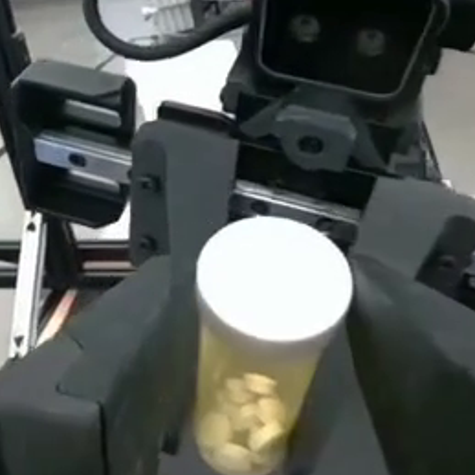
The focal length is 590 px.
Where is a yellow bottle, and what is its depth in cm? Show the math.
Pixel: (274, 266)
Opposite edges: (201, 347), (324, 349)
Apparent size = sqrt((324 - 201)**2 + (349 - 347)**2) = 123 px
True size ~ 2.2 cm
Distance from the camera = focal length * true size / apparent size = 590 * 2.2 / 123 = 10.6 cm
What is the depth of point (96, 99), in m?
0.182
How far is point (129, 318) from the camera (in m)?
0.077
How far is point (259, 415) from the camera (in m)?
0.111
